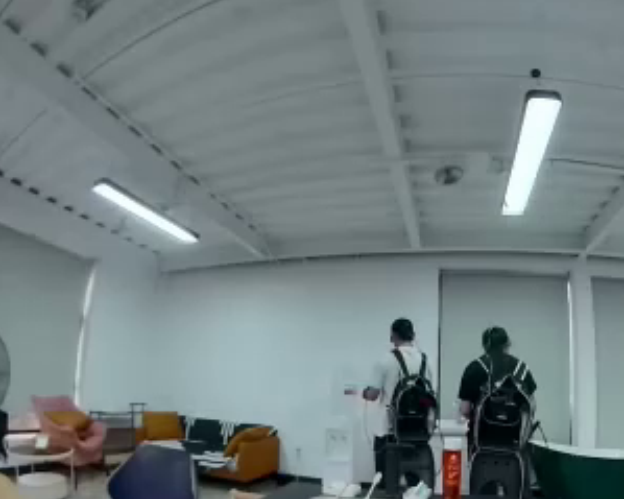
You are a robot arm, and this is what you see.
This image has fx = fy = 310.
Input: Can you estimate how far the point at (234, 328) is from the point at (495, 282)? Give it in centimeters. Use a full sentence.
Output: The segment joining the point at (495, 282) and the point at (234, 328) has a length of 329.1 cm.
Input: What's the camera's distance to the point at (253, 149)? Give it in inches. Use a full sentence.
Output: Looking through the camera, the point at (253, 149) is about 107.1 in away.
